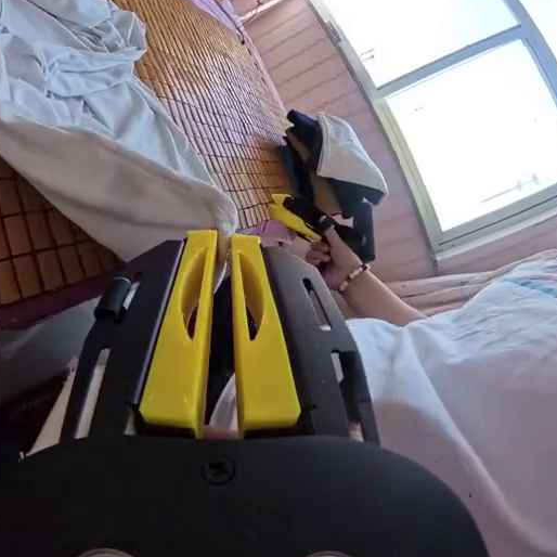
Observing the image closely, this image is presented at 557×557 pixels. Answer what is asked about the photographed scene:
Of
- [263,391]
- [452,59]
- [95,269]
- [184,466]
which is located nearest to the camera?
[184,466]

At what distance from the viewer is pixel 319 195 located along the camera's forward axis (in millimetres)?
944

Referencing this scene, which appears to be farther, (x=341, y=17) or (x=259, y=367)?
(x=341, y=17)

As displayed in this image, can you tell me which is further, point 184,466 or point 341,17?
point 341,17

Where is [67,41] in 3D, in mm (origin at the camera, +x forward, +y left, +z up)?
(289, 307, 347)

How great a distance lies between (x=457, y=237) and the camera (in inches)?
71.74

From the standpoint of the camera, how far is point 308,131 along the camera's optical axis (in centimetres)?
88.9

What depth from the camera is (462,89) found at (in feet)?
5.09

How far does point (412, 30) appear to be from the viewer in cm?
150.6

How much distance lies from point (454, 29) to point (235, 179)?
206.7cm

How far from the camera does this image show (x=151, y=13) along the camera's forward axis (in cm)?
51.1

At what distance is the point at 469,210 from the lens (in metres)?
1.78

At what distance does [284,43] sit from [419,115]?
100.5cm

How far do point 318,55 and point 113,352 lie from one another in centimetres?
210.5

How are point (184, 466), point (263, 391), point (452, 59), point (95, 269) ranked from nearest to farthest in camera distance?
point (184, 466)
point (263, 391)
point (95, 269)
point (452, 59)

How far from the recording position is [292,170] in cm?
95.6

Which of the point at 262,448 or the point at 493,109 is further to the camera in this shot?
the point at 493,109

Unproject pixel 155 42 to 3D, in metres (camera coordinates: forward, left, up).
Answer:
(0.500, 0.258, 0.514)

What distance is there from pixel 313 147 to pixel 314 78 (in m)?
1.16

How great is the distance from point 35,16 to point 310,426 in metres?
0.56

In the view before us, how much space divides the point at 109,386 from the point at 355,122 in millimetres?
1947

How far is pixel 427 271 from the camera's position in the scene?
181.8 cm

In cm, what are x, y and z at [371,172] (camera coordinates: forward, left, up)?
(87.8, -29.0, 31.1)
